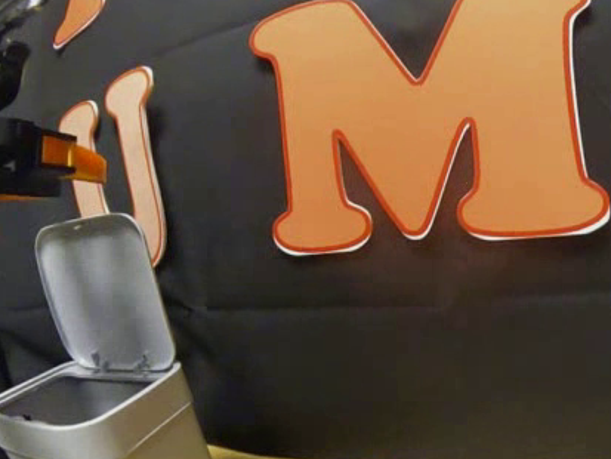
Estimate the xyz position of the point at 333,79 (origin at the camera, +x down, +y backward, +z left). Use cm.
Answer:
(-17.3, -47.0, -1.9)

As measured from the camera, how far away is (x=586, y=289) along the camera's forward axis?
1.331 feet

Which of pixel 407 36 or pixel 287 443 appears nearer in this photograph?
pixel 407 36

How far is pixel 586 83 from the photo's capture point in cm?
36.7

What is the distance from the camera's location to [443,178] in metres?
0.44

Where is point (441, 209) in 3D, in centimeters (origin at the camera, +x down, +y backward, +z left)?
(-2.3, -44.9, -13.1)

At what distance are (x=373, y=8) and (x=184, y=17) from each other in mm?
274

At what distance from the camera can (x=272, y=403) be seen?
0.62 metres

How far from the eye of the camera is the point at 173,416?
0.44 meters

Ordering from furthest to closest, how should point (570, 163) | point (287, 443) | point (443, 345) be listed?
point (287, 443), point (443, 345), point (570, 163)

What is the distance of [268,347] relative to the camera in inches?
23.50

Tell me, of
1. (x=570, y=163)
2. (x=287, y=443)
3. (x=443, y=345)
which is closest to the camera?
(x=570, y=163)

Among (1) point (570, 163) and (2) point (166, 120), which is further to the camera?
(2) point (166, 120)

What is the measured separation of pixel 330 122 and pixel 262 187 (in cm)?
11.7

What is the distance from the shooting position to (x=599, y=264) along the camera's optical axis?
1.293ft

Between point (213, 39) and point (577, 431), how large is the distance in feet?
2.28

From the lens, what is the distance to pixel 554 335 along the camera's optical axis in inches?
17.00

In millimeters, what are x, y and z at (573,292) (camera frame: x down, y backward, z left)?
(71, -412, -262)

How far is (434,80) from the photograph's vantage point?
0.42 m

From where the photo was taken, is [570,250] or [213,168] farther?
[213,168]

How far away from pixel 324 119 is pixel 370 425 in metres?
0.42

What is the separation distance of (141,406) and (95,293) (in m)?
0.18

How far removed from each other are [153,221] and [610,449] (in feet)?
2.21
